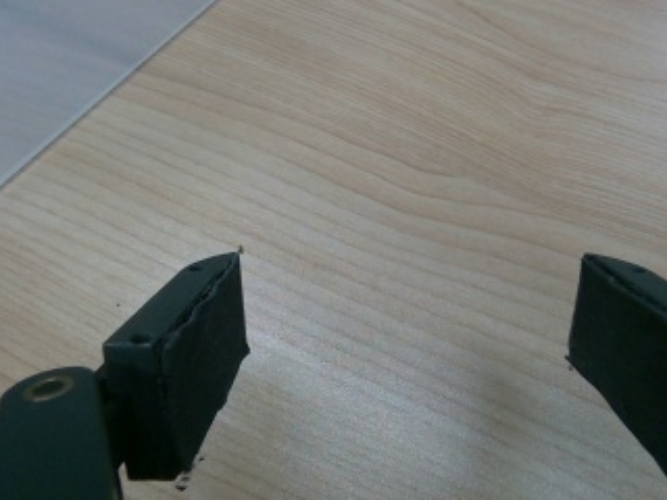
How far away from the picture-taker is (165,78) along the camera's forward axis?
17.5 centimetres

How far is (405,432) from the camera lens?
0.367ft

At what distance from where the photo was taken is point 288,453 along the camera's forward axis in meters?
0.110

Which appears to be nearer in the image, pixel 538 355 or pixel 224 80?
pixel 538 355

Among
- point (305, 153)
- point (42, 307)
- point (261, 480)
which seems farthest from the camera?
point (305, 153)

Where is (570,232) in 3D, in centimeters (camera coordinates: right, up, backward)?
(7.6, 0.6, -14.0)

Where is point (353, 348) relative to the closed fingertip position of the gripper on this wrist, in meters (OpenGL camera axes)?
(-0.012, -0.020, -0.011)

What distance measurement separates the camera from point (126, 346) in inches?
2.45

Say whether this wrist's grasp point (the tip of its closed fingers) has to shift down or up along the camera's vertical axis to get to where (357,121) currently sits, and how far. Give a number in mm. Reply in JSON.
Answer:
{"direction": "up", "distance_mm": 53}

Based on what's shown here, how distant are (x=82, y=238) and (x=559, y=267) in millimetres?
144

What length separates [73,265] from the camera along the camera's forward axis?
13.6cm

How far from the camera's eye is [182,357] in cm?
6.8

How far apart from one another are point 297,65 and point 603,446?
16.3 centimetres

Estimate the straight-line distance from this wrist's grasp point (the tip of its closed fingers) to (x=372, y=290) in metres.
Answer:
0.021

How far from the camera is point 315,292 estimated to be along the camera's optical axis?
0.429ft

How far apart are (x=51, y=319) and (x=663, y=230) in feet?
0.612

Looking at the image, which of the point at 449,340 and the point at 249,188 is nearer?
the point at 449,340

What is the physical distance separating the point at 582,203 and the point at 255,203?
108 mm

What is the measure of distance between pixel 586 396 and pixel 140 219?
5.43 inches

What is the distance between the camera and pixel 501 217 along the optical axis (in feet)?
0.469

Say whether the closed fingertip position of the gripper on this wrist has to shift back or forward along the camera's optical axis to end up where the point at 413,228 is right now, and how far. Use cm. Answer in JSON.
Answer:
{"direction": "forward", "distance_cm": 3.0}

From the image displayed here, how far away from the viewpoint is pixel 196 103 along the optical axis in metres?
0.168

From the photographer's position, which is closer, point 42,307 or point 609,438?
point 609,438

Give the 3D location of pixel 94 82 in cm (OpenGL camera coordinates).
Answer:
(-8.7, 6.2, -17.3)

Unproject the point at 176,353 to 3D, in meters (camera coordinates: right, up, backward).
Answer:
(-0.022, -0.015, -0.066)

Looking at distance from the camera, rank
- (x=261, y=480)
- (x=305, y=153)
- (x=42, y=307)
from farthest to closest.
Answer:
(x=305, y=153), (x=42, y=307), (x=261, y=480)

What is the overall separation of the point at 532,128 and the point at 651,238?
0.056m
